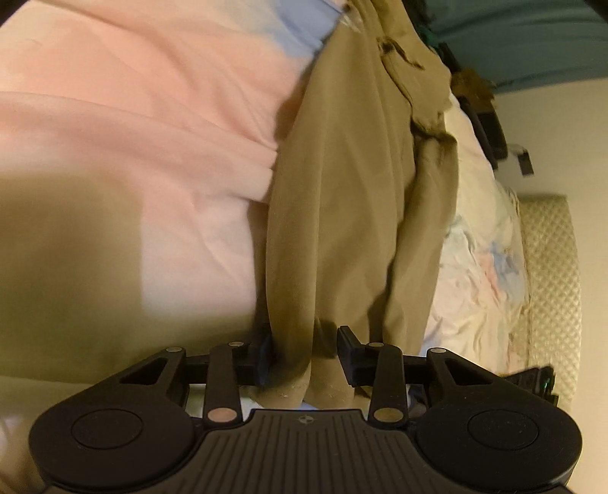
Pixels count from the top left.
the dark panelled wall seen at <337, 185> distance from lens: no dark panelled wall in view
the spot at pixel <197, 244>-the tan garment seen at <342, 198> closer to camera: the spot at pixel <197, 244>
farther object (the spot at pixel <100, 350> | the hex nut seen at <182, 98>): not visible
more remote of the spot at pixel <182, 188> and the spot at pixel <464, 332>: the spot at pixel <464, 332>
